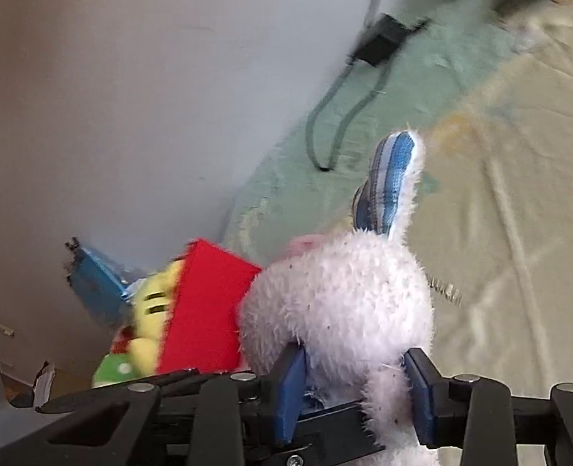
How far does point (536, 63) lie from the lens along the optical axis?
29.1 cm

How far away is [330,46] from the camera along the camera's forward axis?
0.664 metres

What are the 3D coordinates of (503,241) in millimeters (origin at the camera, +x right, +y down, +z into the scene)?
(128, 5, 256)

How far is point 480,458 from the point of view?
0.203 feet

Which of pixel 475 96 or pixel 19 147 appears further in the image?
pixel 19 147

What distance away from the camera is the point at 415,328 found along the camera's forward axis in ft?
0.448

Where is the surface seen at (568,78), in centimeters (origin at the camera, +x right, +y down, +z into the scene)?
(18.2, -10.4, 25.5)

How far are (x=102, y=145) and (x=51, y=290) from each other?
0.747m

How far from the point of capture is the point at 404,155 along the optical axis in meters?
0.171

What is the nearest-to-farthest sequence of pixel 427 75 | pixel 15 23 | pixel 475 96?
pixel 475 96 < pixel 427 75 < pixel 15 23

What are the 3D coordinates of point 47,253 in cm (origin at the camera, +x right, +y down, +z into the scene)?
(-70.0, 5.4, 123.4)

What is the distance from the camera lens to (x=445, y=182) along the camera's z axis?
0.336 m

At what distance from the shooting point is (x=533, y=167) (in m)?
0.257

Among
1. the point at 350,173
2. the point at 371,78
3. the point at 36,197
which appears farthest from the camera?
the point at 36,197

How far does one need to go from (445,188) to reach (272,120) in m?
0.502

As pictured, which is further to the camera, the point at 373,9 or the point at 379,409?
the point at 373,9

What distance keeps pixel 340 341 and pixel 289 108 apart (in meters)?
0.673

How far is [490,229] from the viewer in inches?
10.65

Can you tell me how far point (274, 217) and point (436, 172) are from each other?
0.326 metres

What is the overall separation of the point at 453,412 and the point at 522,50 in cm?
32.2

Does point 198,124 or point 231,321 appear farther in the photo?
point 198,124

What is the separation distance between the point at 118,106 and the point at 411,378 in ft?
2.699

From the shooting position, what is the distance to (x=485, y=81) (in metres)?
0.343
